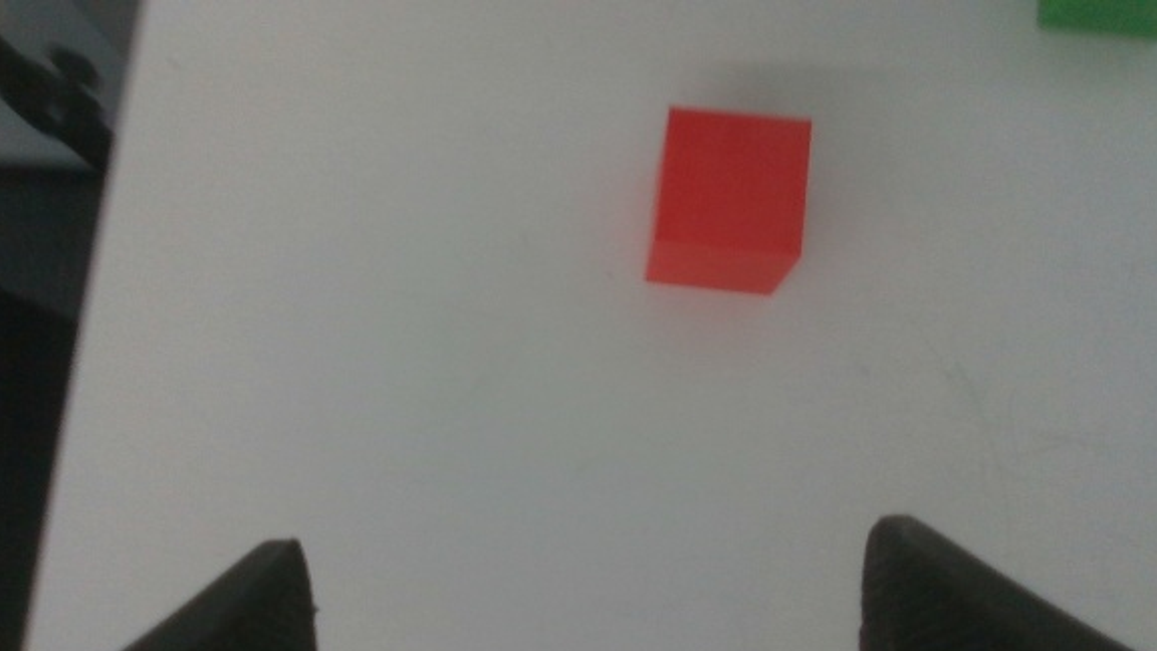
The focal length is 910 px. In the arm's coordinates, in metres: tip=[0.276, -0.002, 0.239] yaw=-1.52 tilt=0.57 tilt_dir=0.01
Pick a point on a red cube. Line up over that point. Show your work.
Red cube: pixel (734, 171)
Going straight down, the gripper lands at: (569, 570)
Offset right in the image ≈ 0.059 m
Offset up in the image ≈ 0.132 m
Image right, in the arm's axes = (cos(yaw), sin(yaw)) = (cos(-1.52), sin(-1.52)) = (0.051, -0.999)
Image up, in the arm's axes = (-sin(yaw), cos(yaw)) = (0.999, 0.051)
Move = offset right * image right + offset up * image up = 0.059 * (0.051, -0.999) + 0.132 * (0.999, 0.051) = (0.135, -0.052) m
Target = tip + move = (0.276, -0.002) + (0.135, -0.052) = (0.411, -0.054) m
Distance to move = sqrt(0.135^2 + (-0.052)^2) = 0.145 m
Lined up already (within 0.02 m)? 0.145 >= 0.02, so no
